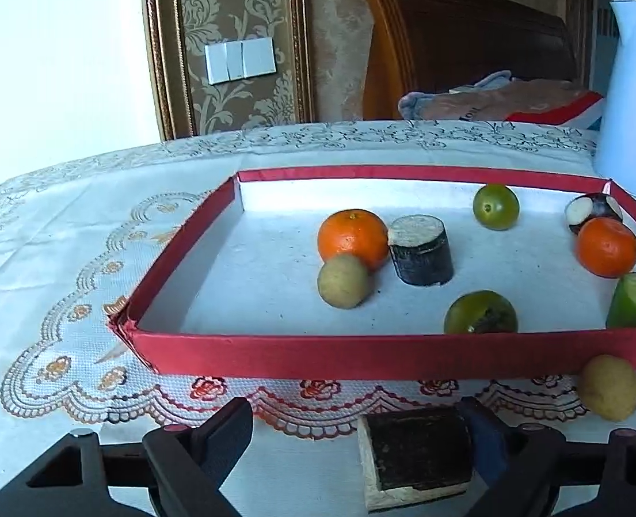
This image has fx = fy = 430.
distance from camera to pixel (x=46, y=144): 74 centimetres.
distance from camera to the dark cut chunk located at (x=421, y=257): 23 centimetres.
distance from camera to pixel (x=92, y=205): 42 centimetres.
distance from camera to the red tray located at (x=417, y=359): 17 centimetres.
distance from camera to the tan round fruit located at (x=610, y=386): 14 centimetres.
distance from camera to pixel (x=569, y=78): 211 centimetres.
